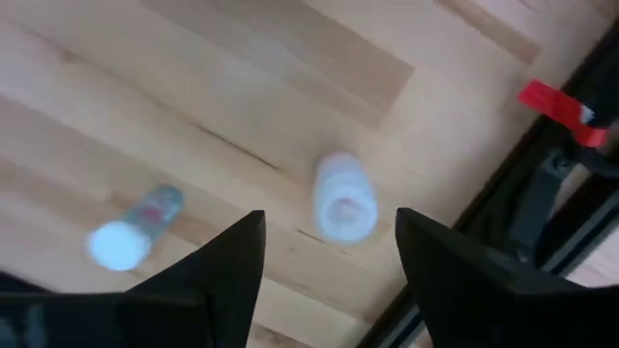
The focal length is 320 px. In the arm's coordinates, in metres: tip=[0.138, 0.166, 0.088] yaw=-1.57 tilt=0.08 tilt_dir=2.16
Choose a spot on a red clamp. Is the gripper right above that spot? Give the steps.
Red clamp: pixel (551, 101)
Where the gripper would land: (334, 140)
Gap right in the image: about 0.115 m
Gap up in the image: about 0.029 m
Image right, in the arm's axes = (cos(yaw), sin(yaw)) = (cos(-1.57), sin(-1.57)) = (0.001, -1.000)
Image up, in the arm's axes = (-sin(yaw), cos(yaw)) = (1.000, 0.001)
Move = gap right * image right + gap up * image up = 0.115 * (0.001, -1.000) + 0.029 * (1.000, 0.001) = (0.029, -0.115) m
Goal = tip + move = (0.138, 0.166) + (0.029, -0.115) = (0.167, 0.051) m
Distance to move = sqrt(0.029^2 + (-0.115)^2) = 0.119 m
Lined up (within 0.02 m)? 0.119 >= 0.02, so no
